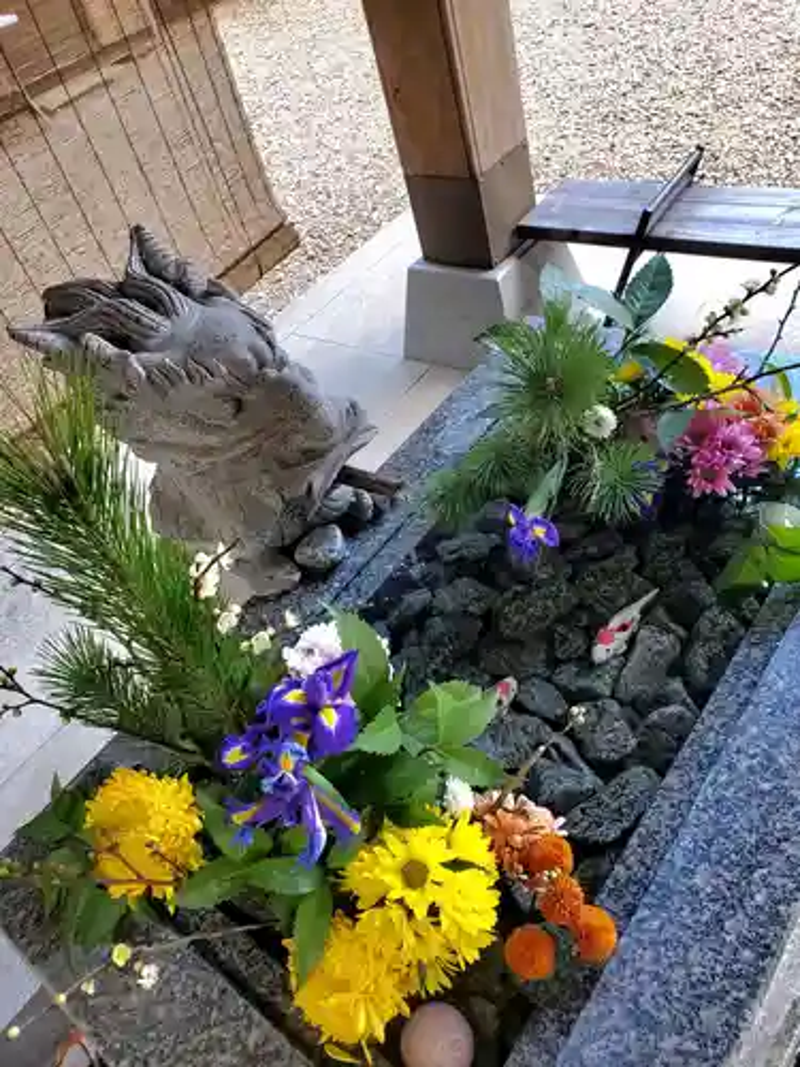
**Give your best guess for how wide the koi fish ornament seen at [619, 630] is.**
0.04 meters

**Give me the width of the green pine branch seen at [551, 374], please.**
0.18 meters

**Camera-to-concrete pillar base range?**
3.20 meters

**Actual length of the concrete pillar base, please.**
0.37 meters

**Ignore everything else; how wide is the purple iris flower seen at [293, 803]?**
0.10 meters

